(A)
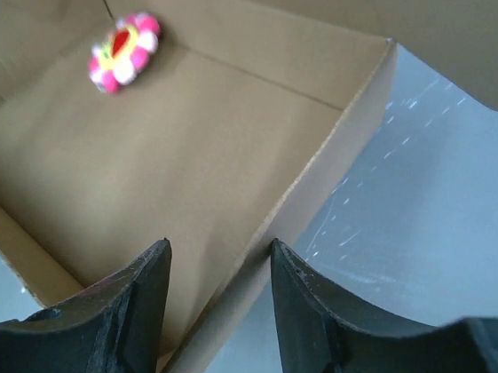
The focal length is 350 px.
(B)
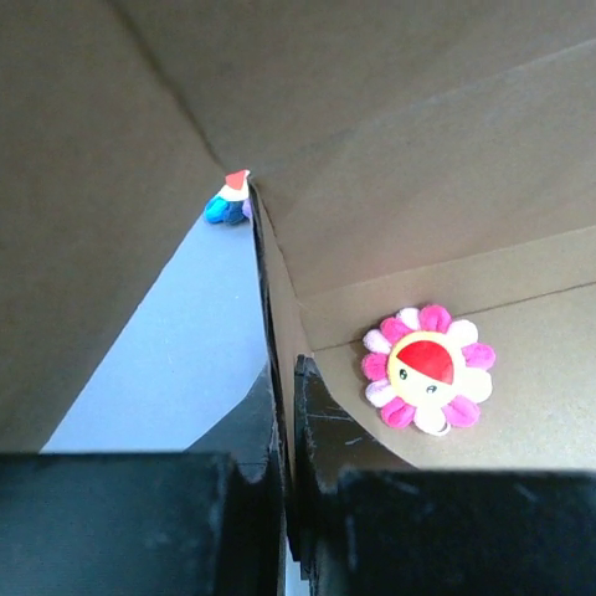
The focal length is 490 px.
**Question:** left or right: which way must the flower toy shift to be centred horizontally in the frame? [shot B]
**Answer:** Left

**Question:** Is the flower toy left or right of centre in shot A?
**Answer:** Left

